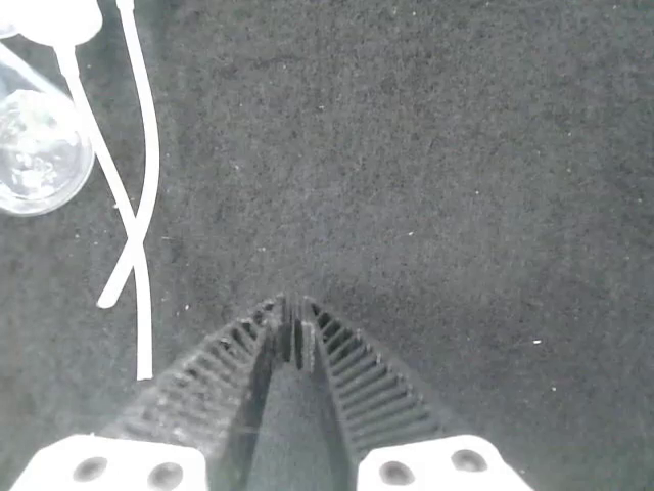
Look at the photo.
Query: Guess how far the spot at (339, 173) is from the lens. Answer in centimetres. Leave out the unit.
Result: 17.6
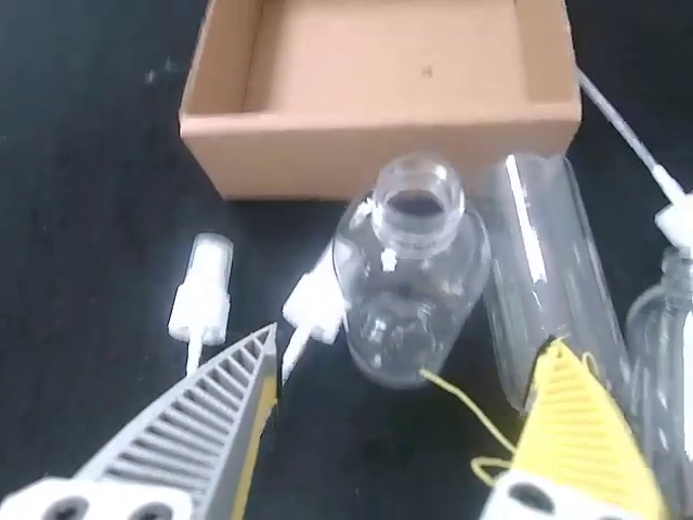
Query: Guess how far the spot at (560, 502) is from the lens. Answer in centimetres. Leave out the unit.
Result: 7.4
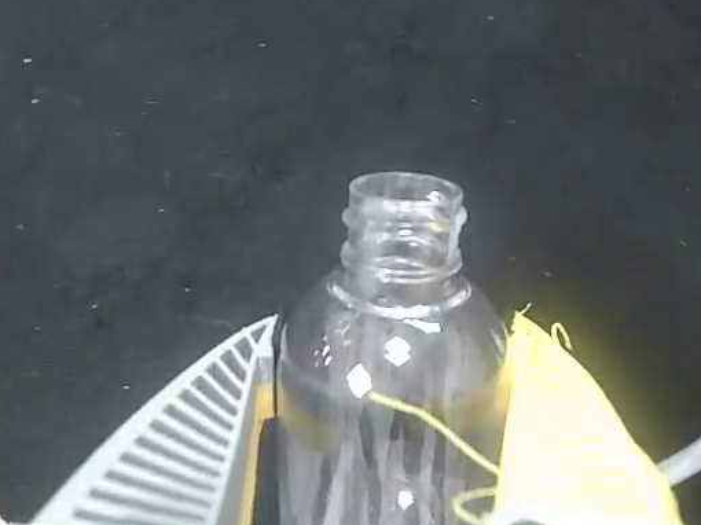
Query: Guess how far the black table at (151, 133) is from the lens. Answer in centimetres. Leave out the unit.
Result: 21.4
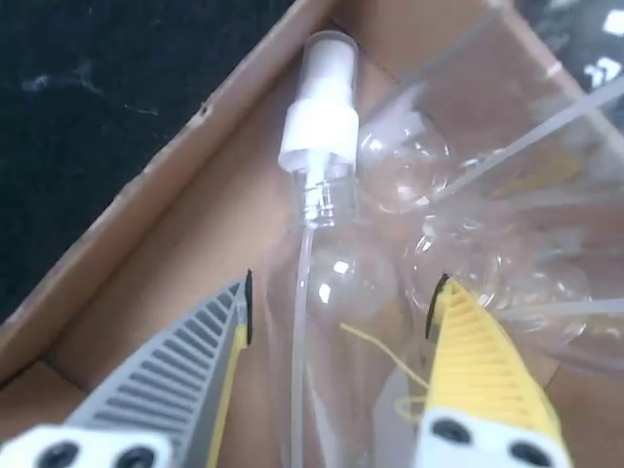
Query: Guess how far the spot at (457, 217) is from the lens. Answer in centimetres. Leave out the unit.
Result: 16.2
